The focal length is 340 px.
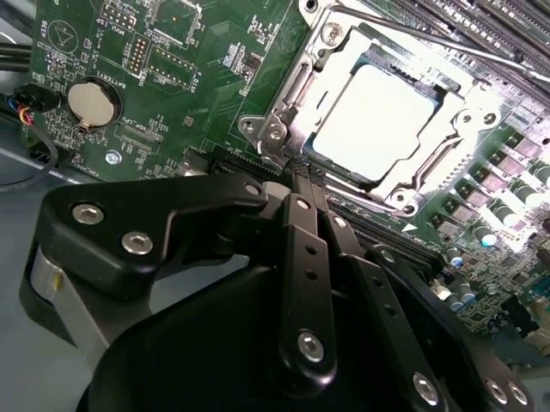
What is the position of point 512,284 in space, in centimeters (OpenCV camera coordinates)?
(14.6, 4.9, 20.6)

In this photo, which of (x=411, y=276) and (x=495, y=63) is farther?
(x=495, y=63)

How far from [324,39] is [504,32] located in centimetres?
7.1

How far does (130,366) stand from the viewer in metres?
0.053

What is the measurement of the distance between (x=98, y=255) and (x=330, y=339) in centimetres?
4.8

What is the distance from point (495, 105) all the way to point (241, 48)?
0.113 m

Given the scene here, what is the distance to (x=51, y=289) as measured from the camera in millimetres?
73

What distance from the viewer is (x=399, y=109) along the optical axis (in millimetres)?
144

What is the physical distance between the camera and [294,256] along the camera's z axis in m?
0.086

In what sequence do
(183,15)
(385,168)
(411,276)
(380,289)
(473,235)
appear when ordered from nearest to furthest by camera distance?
(380,289), (411,276), (183,15), (385,168), (473,235)

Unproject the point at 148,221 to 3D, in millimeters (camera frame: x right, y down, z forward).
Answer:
(-29, 4, 79)

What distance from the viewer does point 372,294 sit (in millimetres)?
85

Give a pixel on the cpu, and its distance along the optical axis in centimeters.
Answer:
(371, 120), 14.7 centimeters

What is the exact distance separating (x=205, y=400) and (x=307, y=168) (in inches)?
4.53

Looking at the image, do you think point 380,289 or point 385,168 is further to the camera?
point 385,168

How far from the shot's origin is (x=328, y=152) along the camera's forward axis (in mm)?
155

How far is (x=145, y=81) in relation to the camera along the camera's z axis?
0.149 metres

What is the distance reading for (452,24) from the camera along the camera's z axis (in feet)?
0.431
